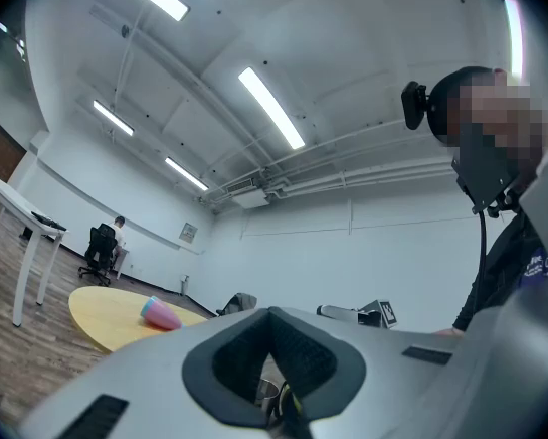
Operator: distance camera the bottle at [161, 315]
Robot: 445 mm
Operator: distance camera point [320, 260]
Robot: 2893 mm
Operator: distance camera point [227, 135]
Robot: 3459 mm
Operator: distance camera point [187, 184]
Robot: 5125 mm
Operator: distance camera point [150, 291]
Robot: 3547 mm
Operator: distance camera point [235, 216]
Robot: 5614 mm
